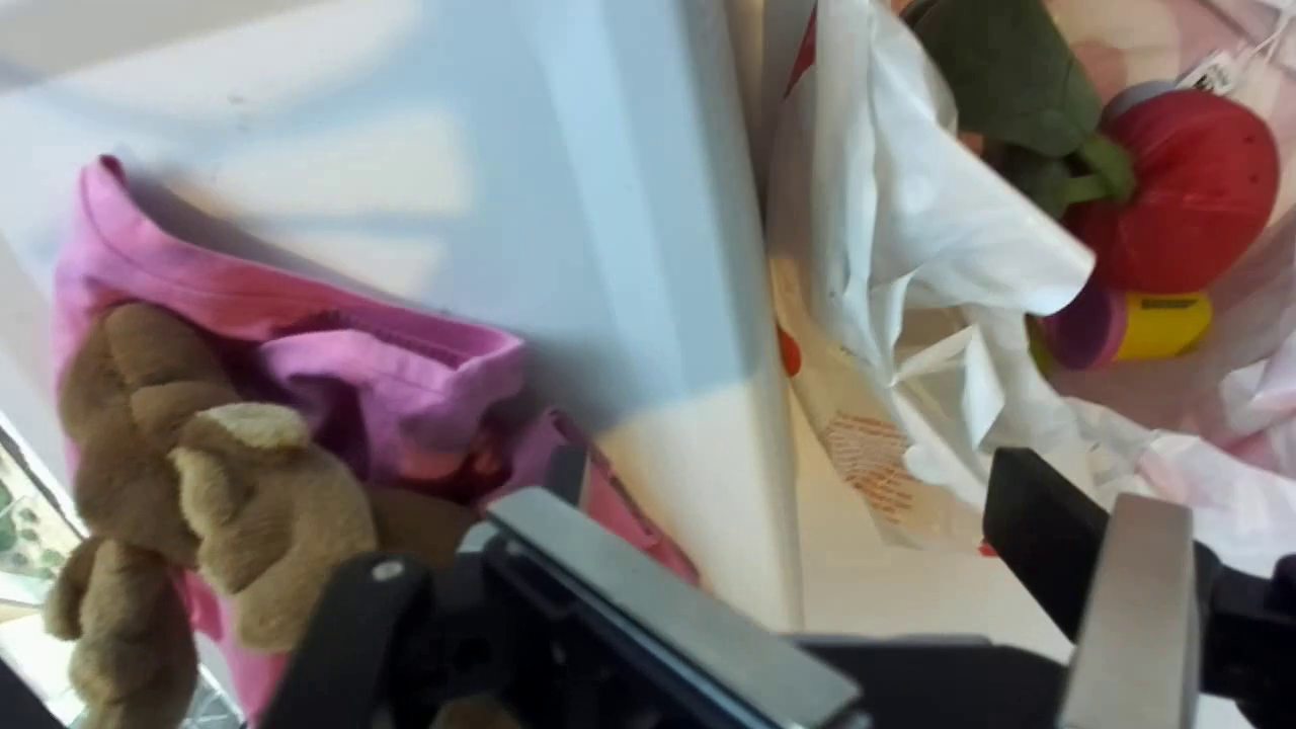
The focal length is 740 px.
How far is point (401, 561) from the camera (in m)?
0.103
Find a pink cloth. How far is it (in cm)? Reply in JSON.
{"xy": [393, 376], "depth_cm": 22.2}
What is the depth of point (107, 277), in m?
0.216
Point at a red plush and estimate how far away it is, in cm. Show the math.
Location: (1167, 241)
Endpoints: (1135, 289), (1219, 98)
Apparent span = sqrt((1219 - 1135)^2 + (289 - 98)^2) = 209 px
Actual span ≈ 8.4 cm
Depth = focal length * actual span / apparent span = 740 * 8.4 / 209 = 29.7 cm
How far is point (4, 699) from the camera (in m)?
0.930
